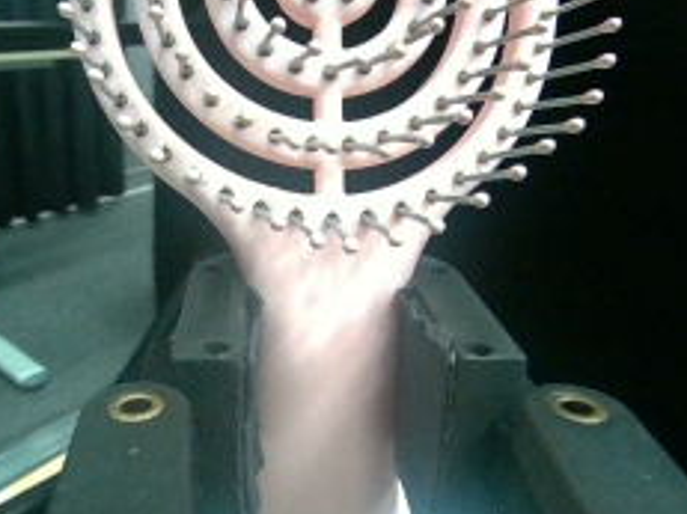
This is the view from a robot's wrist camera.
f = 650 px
[INFO] distance between the spot at (340, 245) and the spot at (432, 313) (mm): 15
[INFO] farther from viewpoint the spot at (325, 459) vs the spot at (105, 316): spot at (105, 316)
[INFO] camera-to-spot at (301, 473) distance (mm): 94
[INFO] the spot at (117, 265) z distance from camera (mm): 2023
